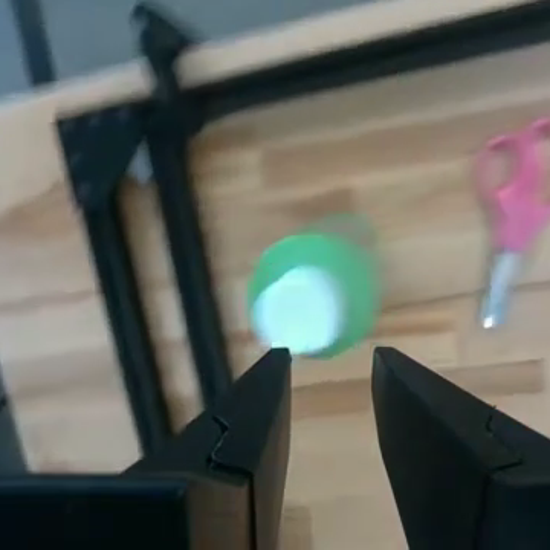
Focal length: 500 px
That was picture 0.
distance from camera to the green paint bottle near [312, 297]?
Approx. 161 mm
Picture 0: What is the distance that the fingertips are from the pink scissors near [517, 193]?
Approx. 228 mm
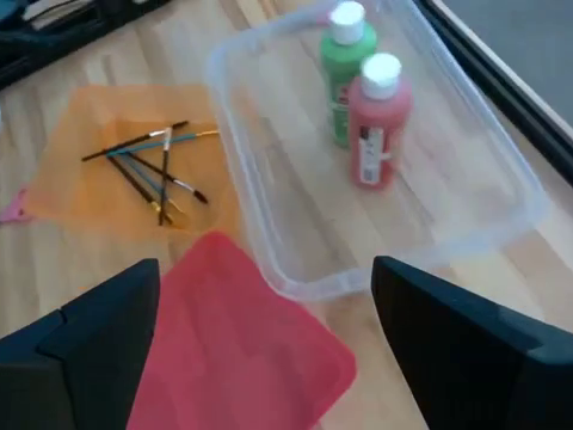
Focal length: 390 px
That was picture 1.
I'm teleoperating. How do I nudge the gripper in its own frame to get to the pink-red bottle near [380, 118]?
103 mm to the right / 16 mm up / 222 mm forward
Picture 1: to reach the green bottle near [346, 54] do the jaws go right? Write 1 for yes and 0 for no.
1
